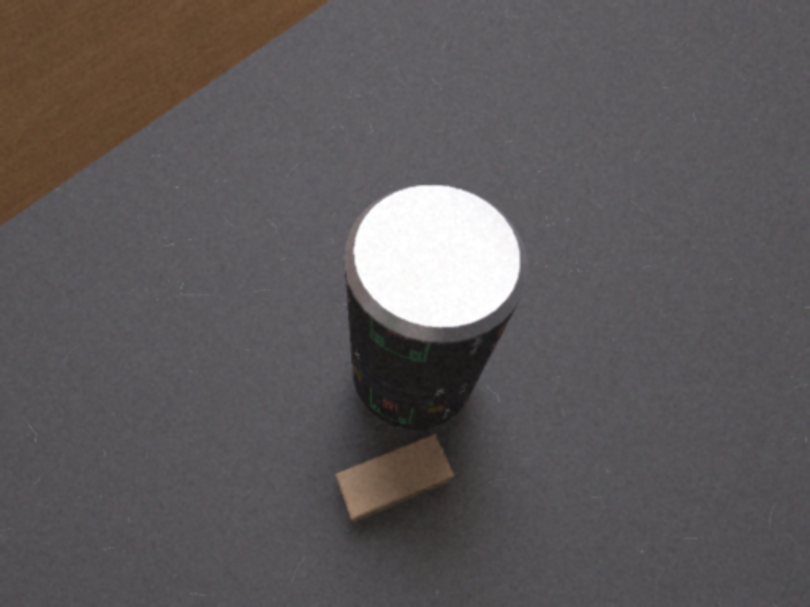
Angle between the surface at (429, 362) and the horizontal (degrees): 90°
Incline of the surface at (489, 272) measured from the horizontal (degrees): 0°
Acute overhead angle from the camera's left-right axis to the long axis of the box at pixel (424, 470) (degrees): 23°
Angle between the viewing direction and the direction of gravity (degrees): 27°
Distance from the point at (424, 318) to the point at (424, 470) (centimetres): 11 cm
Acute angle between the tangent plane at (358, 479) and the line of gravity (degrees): 90°
